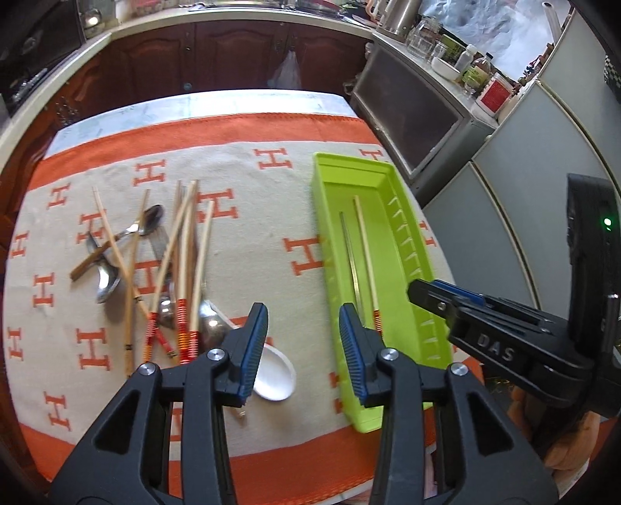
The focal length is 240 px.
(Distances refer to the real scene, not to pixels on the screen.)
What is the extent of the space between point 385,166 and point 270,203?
0.165 metres

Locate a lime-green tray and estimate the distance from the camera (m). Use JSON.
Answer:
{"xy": [388, 175], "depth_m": 0.313}

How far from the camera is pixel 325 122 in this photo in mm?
391

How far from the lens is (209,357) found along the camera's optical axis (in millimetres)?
76

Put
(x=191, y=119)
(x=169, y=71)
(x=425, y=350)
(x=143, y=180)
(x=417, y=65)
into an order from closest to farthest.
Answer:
(x=425, y=350)
(x=143, y=180)
(x=191, y=119)
(x=417, y=65)
(x=169, y=71)

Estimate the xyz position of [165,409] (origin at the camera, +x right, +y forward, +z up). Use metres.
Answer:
(-0.051, 0.061, -0.061)

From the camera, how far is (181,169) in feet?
0.908

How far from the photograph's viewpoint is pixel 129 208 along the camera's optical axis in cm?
23.5

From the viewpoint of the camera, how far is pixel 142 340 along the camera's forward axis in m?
0.179

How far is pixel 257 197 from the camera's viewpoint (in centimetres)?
28.3

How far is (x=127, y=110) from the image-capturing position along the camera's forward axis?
31.7cm

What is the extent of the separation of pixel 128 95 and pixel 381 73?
1.065 metres

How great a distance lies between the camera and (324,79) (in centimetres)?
90.7

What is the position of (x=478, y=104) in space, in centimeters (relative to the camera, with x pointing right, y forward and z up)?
(59.2, 54.2, 47.2)

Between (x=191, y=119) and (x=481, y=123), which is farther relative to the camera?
(x=481, y=123)

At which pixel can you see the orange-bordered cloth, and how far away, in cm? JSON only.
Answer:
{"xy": [248, 128], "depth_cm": 33.8}

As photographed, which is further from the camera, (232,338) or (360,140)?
(360,140)

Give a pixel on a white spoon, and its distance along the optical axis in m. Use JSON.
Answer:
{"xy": [274, 369], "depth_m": 0.188}

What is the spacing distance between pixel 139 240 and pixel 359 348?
252 mm

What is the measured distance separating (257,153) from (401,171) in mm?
636

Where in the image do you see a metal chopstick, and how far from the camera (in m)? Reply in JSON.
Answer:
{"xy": [349, 253], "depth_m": 0.274}
